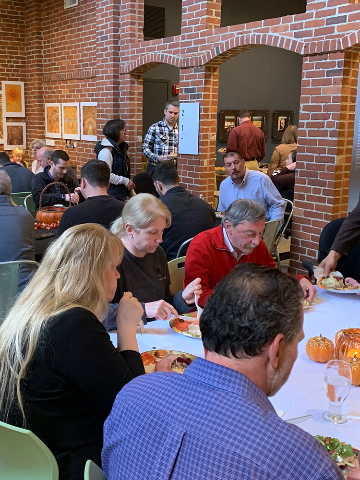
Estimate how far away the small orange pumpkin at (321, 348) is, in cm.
205.3
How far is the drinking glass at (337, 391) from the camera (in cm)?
166.1
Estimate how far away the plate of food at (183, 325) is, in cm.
241.0
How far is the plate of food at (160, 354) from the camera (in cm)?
200.8
